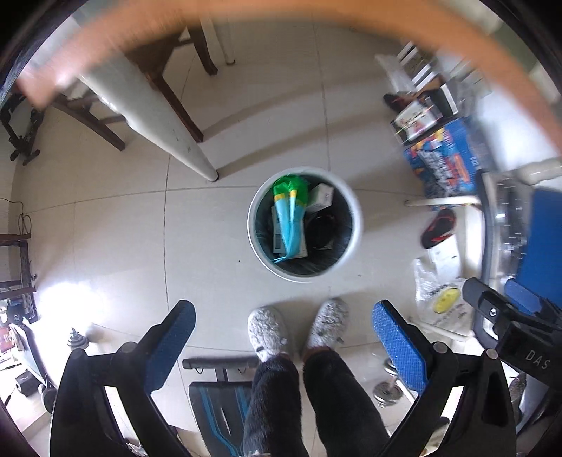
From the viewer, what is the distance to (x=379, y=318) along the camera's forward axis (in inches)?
4.02

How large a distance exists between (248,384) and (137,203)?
793mm

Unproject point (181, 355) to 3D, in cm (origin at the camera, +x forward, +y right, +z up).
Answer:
(69.4, -39.9, -46.1)

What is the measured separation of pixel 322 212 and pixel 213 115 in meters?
0.56

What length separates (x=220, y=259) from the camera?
2.300ft

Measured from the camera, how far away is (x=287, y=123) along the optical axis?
0.71 m

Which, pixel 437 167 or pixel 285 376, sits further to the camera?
pixel 437 167

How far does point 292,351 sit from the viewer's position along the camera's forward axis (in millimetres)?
667

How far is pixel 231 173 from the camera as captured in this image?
0.70m

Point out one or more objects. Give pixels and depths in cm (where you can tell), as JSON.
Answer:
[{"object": "pale tiled floor", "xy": [116, 232], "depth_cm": 68.0}, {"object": "round white plastic trash bin", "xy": [304, 225]}]

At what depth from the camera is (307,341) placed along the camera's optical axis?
2.165 ft

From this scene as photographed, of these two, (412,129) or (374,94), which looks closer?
(412,129)

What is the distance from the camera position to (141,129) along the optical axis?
0.26 m

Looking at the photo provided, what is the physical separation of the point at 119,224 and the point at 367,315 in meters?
1.03

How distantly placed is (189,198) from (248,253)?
28.5cm

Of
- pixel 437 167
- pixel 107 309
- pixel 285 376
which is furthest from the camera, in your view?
pixel 107 309

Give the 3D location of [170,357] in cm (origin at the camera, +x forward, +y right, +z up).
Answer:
(8.0, -5.2, -5.6)

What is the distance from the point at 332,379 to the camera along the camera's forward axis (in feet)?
1.50
